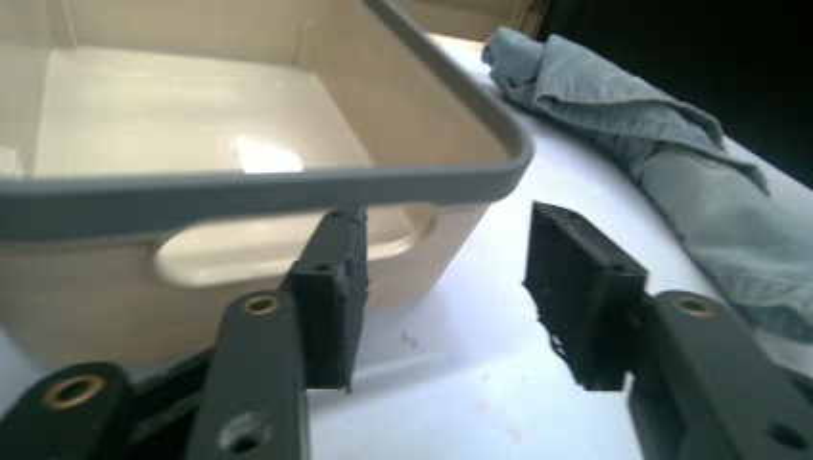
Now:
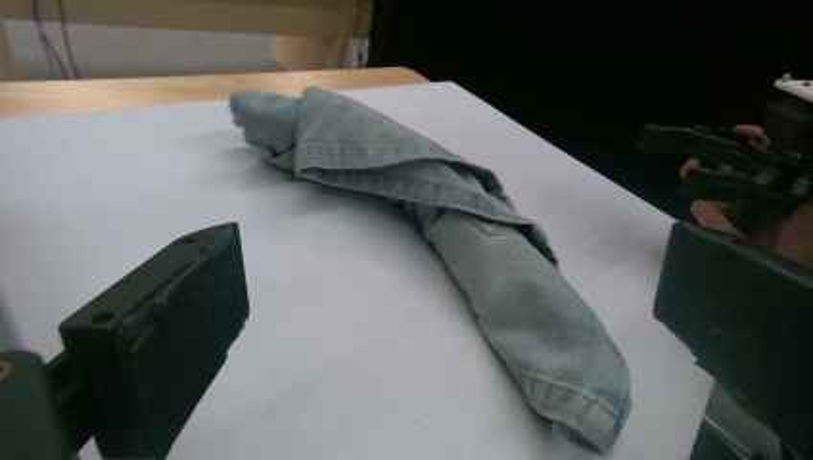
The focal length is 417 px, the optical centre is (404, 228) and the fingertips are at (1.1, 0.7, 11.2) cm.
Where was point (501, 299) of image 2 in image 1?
[715, 220]
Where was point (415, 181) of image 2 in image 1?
[639, 119]
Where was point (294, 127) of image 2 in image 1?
[539, 63]
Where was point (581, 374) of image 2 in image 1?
[806, 276]
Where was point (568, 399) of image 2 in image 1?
[791, 291]
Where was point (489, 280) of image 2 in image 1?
[706, 204]
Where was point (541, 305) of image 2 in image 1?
[762, 226]
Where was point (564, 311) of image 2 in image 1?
[788, 232]
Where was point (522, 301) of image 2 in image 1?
[738, 224]
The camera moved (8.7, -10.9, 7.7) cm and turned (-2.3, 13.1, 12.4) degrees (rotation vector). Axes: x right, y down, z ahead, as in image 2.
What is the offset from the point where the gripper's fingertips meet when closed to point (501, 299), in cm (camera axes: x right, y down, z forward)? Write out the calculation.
In image 1: (715, 220)
Lens distortion: small
Without the rotation = (715, 220) rotated by (2.3, -13.1, -12.4) degrees = (579, 156)
Disparity in y = 156 − 299 = -143 px
Pixels from centre = 156 − 228 = -72 px
Depth = (focal length × move down − pixels from centre × move ahead) / disparity = (417 × (-10.9) − (-72) × 7.7) / (-143) = (-4545.3 − (-554.4)) / (-143) = -3990.9 / (-143) = 27.9 cm
Right of the camera = (x − centre x) × depth / focal length = (501 − 404) × 27.9 / 417 = 6.5 cm
Down from the camera = (y − centre y) × depth / focal length = (299 − 228) × 27.9 / 417 = 4.8 cm
From the fingertips = (right, down, depth) − fingertips = (6.5, 4.8, 27.9) − (1.1, 0.7, 11.2) = (5.4, 4.1, 16.7) cm
Between the fingers? no
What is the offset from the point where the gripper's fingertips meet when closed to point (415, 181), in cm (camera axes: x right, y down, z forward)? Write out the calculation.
In image 1: (639, 119)
Lens distortion: small
Without the rotation = (639, 119) rotated by (2.3, -13.1, -12.4) degrees = (501, 77)
Disparity in y = 77 − 181 = -104 px
Pixels from centre = 77 − 228 = -151 px
Depth = (focal length × move down − pixels from centre × move ahead) / disparity = (417 × (-10.9) − (-151) × 7.7) / (-104) = (-4545.3 − (-1162.7)) / (-104) = -3382.6 / (-104) = 32.5 cm
Right of the camera = (x − centre x) × depth / focal length = (415 − 404) × 32.5 / 417 = 0.9 cm
Down from the camera = (y − centre y) × depth / focal length = (181 − 228) × 32.5 / 417 = -3.7 cm
From the fingertips = (right, down, depth) − fingertips = (0.9, -3.7, 32.5) − (1.1, 0.7, 11.2) = (-0.2, -4.4, 21.3) cm
Between the fingers? no
